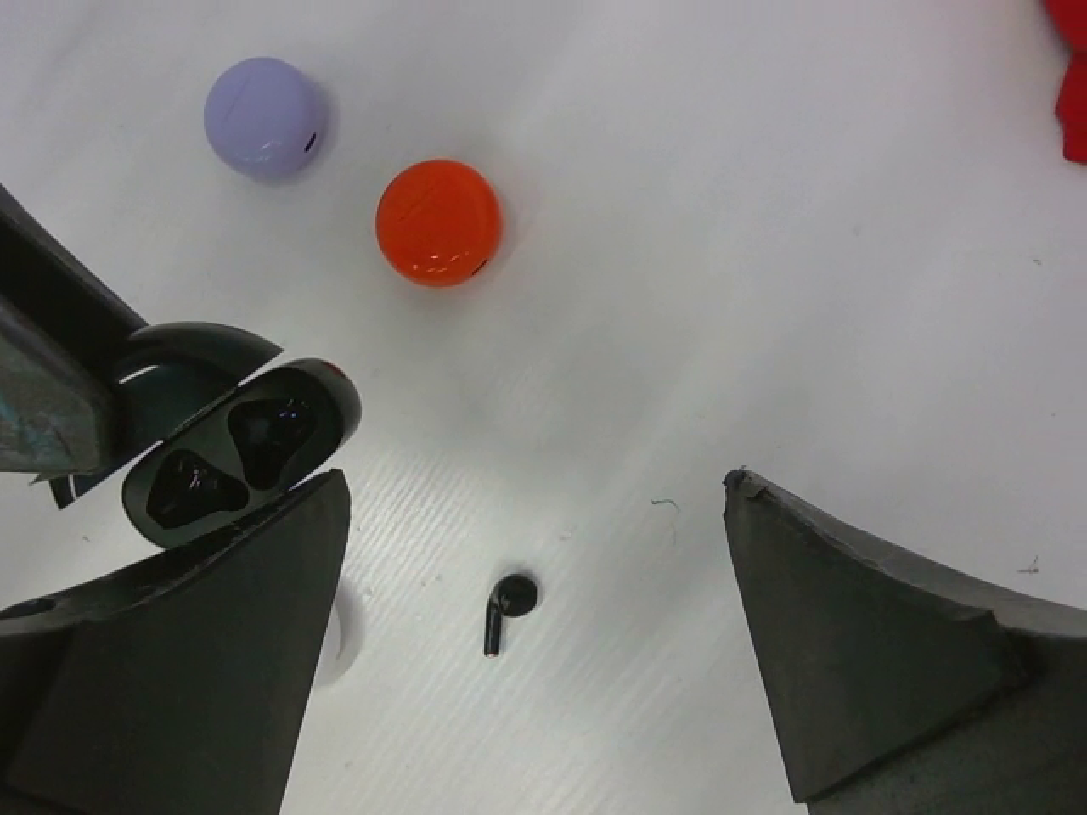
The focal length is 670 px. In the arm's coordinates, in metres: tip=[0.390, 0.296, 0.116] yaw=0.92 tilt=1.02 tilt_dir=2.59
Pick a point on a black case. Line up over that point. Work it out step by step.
Black case: pixel (230, 450)
Going straight down, the gripper lands at: (580, 488)
Error right in the image ≈ -0.046 m
Error up in the image ≈ 0.005 m
Image right, in the arm's axes = (cos(yaw), sin(yaw)) = (cos(0.92), sin(0.92)) = (0.606, 0.796)
Image up, in the arm's axes = (-sin(yaw), cos(yaw)) = (-0.796, 0.606)
Move = error right · image right + error up · image up = -0.046 · (0.606, 0.796) + 0.005 · (-0.796, 0.606) = (-0.032, -0.034) m
Goal = tip + move = (0.390, 0.296) + (-0.032, -0.034) = (0.358, 0.262) m
Length of the move = √((-0.032)² + (-0.034)²) = 0.047 m
Lined up already (within 0.02 m)? 0.047 ≥ 0.02, so no
